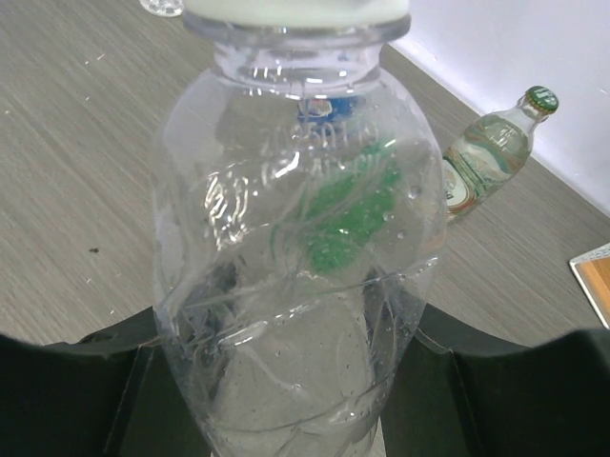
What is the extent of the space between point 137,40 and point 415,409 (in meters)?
0.516

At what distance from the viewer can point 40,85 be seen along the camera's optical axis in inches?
15.34

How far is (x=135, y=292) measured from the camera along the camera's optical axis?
0.315m

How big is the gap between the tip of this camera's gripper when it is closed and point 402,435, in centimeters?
7.3

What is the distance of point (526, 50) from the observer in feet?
1.621

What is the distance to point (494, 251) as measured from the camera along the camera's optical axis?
0.429m

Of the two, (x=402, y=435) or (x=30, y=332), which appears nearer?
(x=402, y=435)

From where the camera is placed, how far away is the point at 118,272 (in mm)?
319

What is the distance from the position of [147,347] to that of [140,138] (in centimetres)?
36.8

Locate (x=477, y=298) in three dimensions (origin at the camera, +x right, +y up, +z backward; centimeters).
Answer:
(18.2, -7.5, -39.3)

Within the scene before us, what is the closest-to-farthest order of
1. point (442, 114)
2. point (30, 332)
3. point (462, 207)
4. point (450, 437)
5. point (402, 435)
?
point (450, 437) → point (402, 435) → point (30, 332) → point (462, 207) → point (442, 114)

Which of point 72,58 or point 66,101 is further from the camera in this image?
point 72,58

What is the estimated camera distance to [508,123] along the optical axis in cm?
32.3

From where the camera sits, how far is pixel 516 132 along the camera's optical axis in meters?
0.321

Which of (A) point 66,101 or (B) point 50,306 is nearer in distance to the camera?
(B) point 50,306

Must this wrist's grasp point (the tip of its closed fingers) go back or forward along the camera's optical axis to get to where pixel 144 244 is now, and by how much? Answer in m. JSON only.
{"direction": "forward", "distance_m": 0.187}

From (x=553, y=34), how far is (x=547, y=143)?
149 mm

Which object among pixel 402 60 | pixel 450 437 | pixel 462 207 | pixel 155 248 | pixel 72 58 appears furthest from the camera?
pixel 402 60

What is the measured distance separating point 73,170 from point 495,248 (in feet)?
1.495

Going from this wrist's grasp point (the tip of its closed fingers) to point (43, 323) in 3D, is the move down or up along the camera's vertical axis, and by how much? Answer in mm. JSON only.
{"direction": "down", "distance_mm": 56}

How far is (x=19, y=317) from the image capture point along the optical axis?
286 mm

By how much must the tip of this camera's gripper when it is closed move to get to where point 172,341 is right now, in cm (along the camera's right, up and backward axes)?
(-2.6, -0.6, 6.9)

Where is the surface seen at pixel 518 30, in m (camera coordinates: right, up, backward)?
(0.281, 0.261, -0.487)

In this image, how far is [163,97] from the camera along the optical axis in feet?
1.383

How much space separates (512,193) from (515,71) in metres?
0.179

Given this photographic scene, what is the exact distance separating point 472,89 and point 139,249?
0.524m

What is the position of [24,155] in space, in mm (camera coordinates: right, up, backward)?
(-266, 69, -349)
